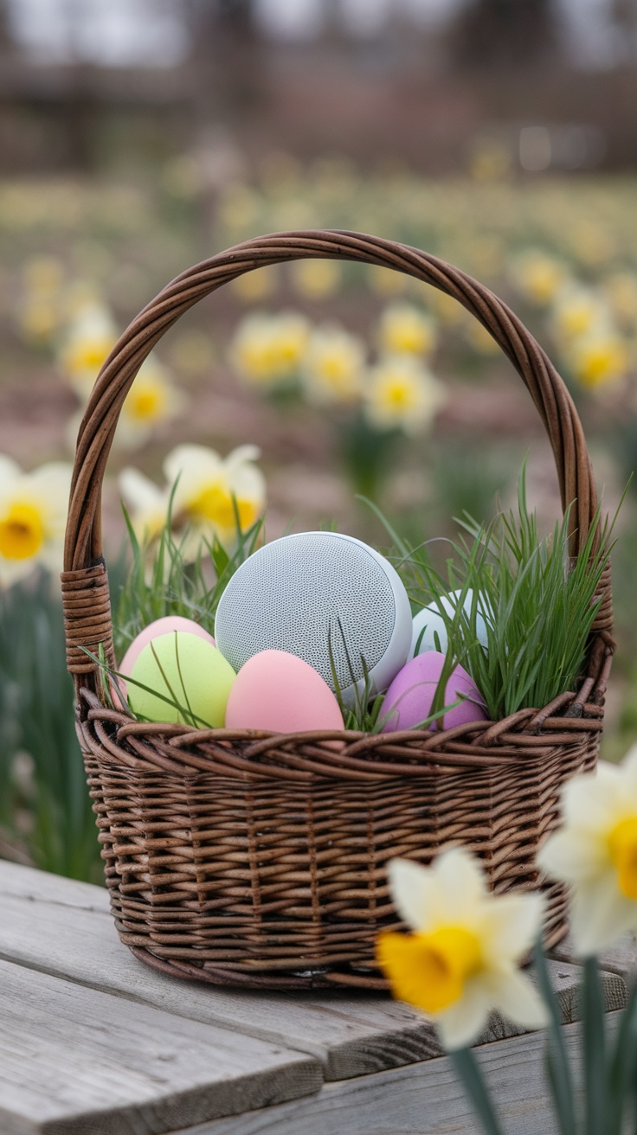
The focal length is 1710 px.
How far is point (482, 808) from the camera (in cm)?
79.6
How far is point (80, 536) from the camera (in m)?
0.864
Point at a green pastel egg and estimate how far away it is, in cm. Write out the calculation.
Position in the image: (181, 681)
Edge pixels: (131, 670), (229, 691)
Span in pixels = √((229 - 131)² + (691 - 670)²) = 100 px
Physical span ≈ 4.9 cm
Depth = focal length · physical span / span in pixels = 1710 · 4.9 / 100 = 83.8 cm
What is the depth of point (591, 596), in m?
0.857
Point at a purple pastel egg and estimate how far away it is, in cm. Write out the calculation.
Position in the image: (422, 692)
Edge pixels: (385, 698), (479, 692)
Span in pixels = √((479 - 385)² + (698 - 692)²) = 94 px
Physical span ≈ 4.6 cm
Depth = focal length · physical span / span in pixels = 1710 · 4.6 / 94 = 83.7 cm
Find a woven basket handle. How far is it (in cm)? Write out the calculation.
Position in the image: (276, 253)
Edge pixels: (86, 417), (544, 353)
Span in pixels = √((544 - 86)² + (417 - 353)²) = 462 px
Physical span ≈ 22.9 cm
Depth = focal length · physical span / span in pixels = 1710 · 22.9 / 462 = 84.8 cm
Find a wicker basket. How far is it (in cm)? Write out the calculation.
Position in the image: (301, 799)
Edge pixels: (279, 986), (363, 237)
Span in pixels = √((363 - 279)² + (986 - 237)²) = 754 px
Physical span ≈ 35.2 cm
Depth = focal length · physical span / span in pixels = 1710 · 35.2 / 754 = 79.8 cm
